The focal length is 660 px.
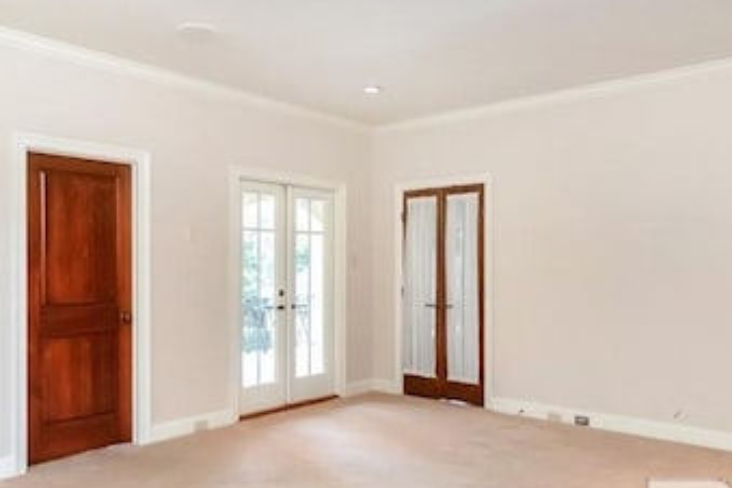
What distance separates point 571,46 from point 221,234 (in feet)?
9.67

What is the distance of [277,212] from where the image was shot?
19.5 feet

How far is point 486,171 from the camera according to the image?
600cm

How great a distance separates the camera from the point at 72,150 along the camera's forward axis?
14.6ft

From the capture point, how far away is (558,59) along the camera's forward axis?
4.66 meters

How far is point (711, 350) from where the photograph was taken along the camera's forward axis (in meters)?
4.73

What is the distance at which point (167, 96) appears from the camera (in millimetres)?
5026

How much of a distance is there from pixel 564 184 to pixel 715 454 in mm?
2350

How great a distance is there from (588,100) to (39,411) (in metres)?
4.71

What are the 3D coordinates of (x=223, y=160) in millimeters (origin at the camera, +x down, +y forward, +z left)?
(-663, 5390, 1163)

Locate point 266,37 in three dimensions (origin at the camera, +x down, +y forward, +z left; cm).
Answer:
(-128, 422, 63)

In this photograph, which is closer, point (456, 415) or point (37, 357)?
point (37, 357)

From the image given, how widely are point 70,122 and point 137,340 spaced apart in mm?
1577

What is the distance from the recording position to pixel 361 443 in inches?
188

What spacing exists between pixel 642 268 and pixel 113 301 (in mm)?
3987

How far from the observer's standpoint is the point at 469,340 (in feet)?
20.0

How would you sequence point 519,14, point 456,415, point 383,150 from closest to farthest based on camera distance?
point 519,14 → point 456,415 → point 383,150

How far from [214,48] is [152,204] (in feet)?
4.03

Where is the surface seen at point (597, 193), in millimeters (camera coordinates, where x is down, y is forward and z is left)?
(-397, 5357, -1868)

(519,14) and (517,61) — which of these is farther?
(517,61)

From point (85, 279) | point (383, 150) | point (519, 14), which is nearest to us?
point (519, 14)

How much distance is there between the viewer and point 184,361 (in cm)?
503

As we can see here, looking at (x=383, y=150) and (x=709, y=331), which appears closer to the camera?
(x=709, y=331)
